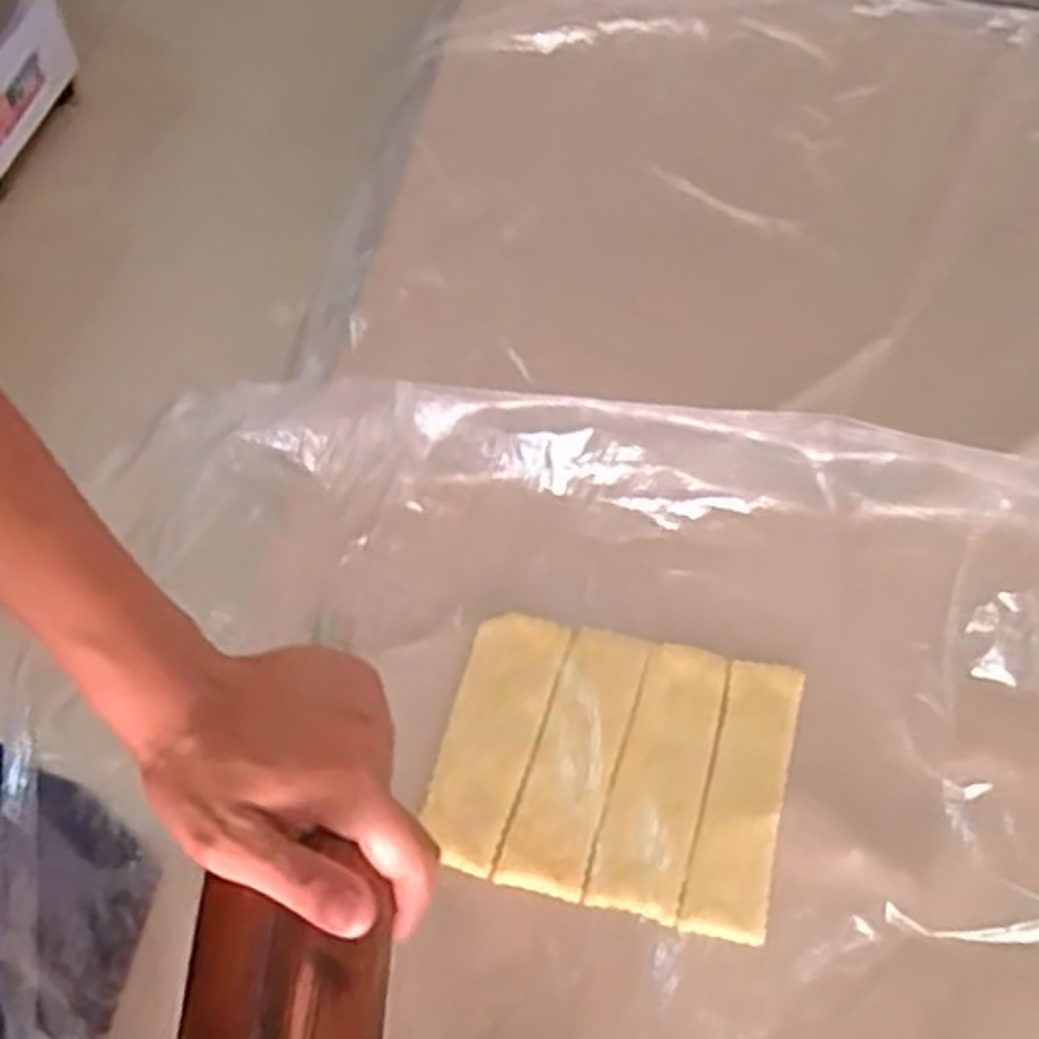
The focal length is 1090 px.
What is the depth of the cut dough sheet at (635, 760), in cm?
63.1
